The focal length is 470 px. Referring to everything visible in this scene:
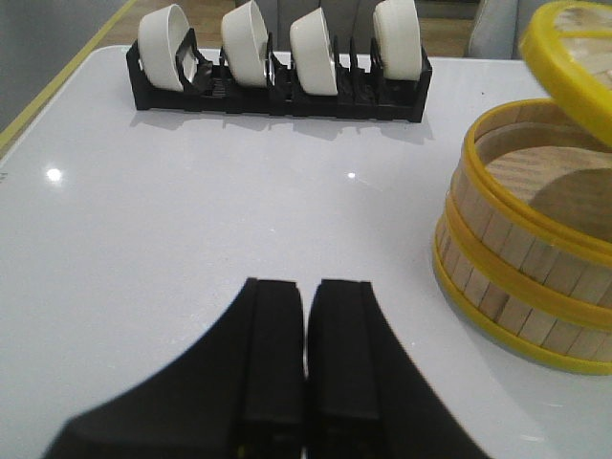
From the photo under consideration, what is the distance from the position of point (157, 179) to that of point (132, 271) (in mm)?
142

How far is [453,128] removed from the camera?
663 millimetres

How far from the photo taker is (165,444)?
0.061m

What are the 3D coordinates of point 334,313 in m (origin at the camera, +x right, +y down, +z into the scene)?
(0.006, 0.022, 0.100)

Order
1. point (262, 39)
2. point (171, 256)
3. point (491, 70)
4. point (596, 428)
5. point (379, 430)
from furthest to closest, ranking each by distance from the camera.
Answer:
point (491, 70) > point (262, 39) > point (171, 256) > point (596, 428) > point (379, 430)

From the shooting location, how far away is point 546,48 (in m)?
0.296

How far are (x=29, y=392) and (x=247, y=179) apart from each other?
0.297 m

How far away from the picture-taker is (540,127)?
1.368ft

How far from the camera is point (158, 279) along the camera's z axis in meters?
0.427

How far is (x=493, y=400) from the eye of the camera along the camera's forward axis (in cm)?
35.7

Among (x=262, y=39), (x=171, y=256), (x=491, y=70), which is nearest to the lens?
(x=171, y=256)

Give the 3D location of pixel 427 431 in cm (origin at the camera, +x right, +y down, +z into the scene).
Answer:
(1.8, 3.3, 6.9)

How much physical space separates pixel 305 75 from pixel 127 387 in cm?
44.0

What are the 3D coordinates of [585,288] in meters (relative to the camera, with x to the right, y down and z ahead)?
(0.192, 0.055, 0.326)

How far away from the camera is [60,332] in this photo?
0.383 meters

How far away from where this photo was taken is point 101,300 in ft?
1.335

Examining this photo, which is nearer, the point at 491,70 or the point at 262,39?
the point at 262,39

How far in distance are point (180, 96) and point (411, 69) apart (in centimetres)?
31.8

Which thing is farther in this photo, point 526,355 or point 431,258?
point 431,258

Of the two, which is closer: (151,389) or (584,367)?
(151,389)

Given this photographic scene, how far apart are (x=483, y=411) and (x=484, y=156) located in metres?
0.205

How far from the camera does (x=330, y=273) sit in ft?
1.463

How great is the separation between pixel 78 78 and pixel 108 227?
0.360m
